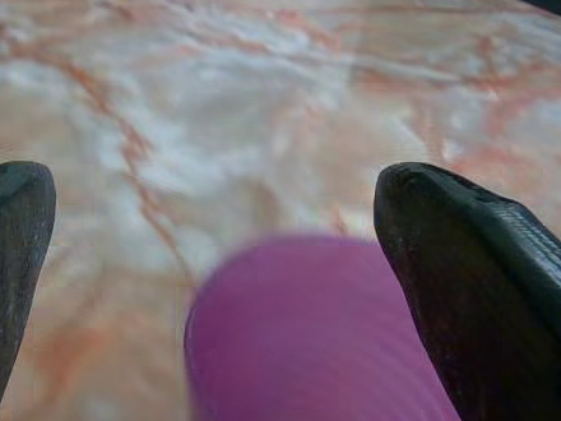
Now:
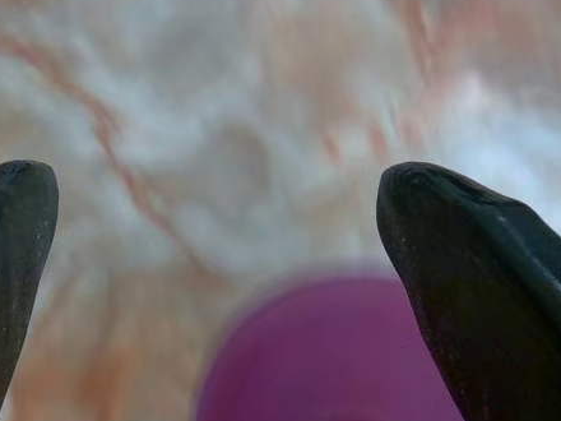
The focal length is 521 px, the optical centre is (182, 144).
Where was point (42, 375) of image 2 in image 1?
hidden
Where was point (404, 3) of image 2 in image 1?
[430, 133]
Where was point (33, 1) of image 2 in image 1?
[98, 43]
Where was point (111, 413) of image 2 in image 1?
[67, 378]
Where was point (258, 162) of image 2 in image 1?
[267, 214]
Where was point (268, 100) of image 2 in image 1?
[289, 170]
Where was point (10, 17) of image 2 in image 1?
[74, 48]
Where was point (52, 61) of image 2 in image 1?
[101, 89]
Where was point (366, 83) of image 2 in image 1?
hidden
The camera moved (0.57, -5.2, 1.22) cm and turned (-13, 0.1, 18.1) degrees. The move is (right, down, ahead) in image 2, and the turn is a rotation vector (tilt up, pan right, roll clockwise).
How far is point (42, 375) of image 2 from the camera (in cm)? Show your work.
Same point in image 1: hidden, so can't triangulate
Estimated depth ≈ 21.6 cm
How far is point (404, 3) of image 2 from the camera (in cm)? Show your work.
Same point in image 1: (430, 133)
Lens distortion: small
Corrected for the turn = (430, 133) rotated by (13, -0.1, -18.1) degrees = (405, -67)
Disparity in y = -67 − 3 = -70 px
Pixels from centre = -67 − 144 = -211 px
Depth = (focal length × move down − pixels from centre × move ahead) ÷ disparity = (521 × (-5.2) − (-211) × 1.22) ÷ (-70) = (-2709.2 − (-257.42)) ÷ (-70) = -2451.78 ÷ (-70) = 35.0 cm
